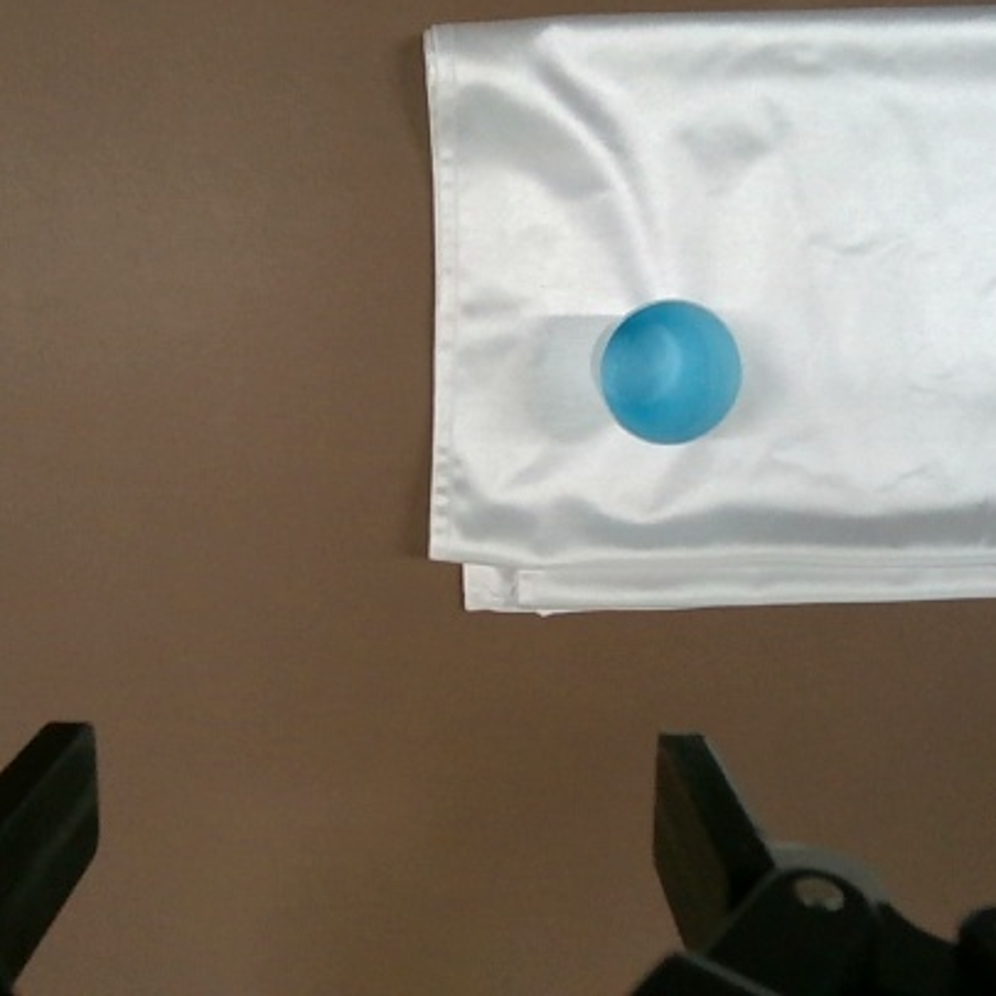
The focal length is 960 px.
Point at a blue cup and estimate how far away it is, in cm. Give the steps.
Pixel: (667, 362)
Edges: (609, 402), (734, 340)
Apparent size = √((734 - 609)² + (402 - 340)²) = 140 px
Real size ≈ 7.2 cm
Distance from the camera = focal length · real size / apparent size = 960 · 7.2 / 140 = 49.4 cm
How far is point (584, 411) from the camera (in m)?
0.58
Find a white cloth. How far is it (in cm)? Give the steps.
Pixel: (940, 215)
Edges: (818, 15), (830, 597)
Apparent size = √((830 - 818)² + (597 - 15)²) = 582 px
Real size ≈ 34.8 cm
Distance from the camera = focal length · real size / apparent size = 960 · 34.8 / 582 = 57.4 cm
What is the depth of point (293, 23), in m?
0.55
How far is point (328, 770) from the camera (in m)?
0.60
